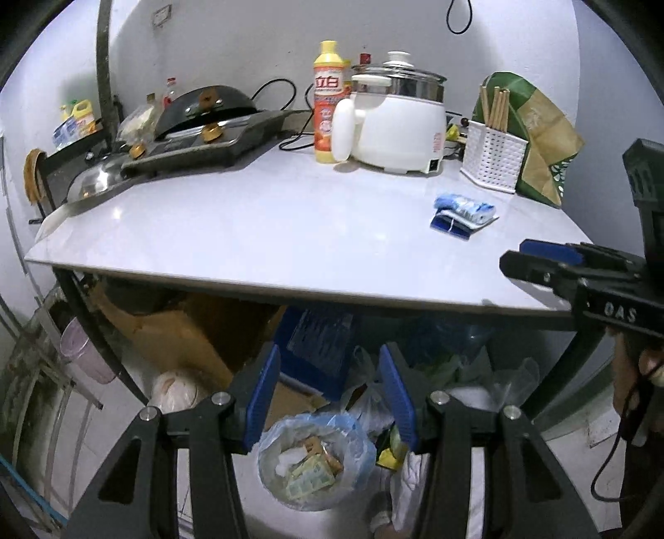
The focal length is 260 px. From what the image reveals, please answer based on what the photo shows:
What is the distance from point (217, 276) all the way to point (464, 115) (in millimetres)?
806

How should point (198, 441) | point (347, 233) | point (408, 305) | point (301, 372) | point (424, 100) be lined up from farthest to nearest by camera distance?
point (301, 372)
point (424, 100)
point (347, 233)
point (408, 305)
point (198, 441)

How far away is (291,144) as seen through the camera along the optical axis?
0.557 meters

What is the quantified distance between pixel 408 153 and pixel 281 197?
0.212m

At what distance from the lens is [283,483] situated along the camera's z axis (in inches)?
18.96

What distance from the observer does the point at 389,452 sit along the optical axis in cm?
53.0

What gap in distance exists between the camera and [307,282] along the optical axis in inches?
7.90

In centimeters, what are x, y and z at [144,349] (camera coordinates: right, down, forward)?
(-64.1, 23.2, 69.9)

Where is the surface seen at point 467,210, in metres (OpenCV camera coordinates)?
(0.167, -0.087, 0.265)

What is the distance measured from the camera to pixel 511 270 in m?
0.131

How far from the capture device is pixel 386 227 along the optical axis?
0.262 m

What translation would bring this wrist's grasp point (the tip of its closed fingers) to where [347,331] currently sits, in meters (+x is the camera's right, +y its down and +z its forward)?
(0.046, 0.079, 0.464)

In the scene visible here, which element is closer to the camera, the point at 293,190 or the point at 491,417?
the point at 491,417

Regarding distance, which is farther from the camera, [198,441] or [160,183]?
[160,183]

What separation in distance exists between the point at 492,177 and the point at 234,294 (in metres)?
0.457

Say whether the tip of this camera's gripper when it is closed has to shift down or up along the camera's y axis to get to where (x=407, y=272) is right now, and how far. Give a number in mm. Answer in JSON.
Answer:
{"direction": "up", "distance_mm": 44}

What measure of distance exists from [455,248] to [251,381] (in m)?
0.229

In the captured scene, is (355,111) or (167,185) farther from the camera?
(167,185)

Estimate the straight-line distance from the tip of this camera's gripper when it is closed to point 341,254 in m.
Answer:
0.114

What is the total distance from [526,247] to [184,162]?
22.62 inches

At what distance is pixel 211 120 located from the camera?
1.501 ft

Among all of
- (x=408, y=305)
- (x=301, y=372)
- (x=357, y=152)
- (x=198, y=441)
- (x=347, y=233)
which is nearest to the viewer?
(x=198, y=441)

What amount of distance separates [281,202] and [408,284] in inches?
7.58

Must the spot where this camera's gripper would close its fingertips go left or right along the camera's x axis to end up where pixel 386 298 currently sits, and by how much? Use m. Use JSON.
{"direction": "right", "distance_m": 0.045}

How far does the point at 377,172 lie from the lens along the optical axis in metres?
0.398

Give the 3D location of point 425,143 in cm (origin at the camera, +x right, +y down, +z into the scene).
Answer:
(15.3, -22.1, 33.8)

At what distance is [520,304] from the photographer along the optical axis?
0.585 feet
